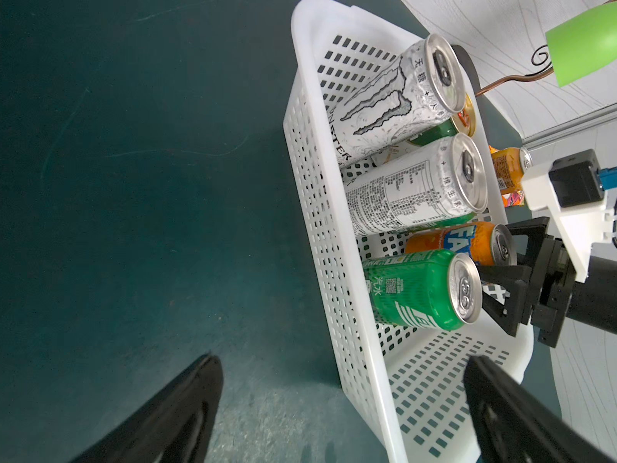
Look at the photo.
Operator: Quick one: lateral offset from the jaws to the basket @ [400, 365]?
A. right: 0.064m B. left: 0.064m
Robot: A
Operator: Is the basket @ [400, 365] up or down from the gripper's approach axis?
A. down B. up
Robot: A
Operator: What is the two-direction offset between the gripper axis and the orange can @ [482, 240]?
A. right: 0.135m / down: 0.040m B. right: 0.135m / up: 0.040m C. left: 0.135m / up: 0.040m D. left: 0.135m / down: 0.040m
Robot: A
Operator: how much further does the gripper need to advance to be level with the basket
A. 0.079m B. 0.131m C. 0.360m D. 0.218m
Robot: B
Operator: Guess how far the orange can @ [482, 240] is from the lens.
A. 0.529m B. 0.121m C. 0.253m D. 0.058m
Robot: C
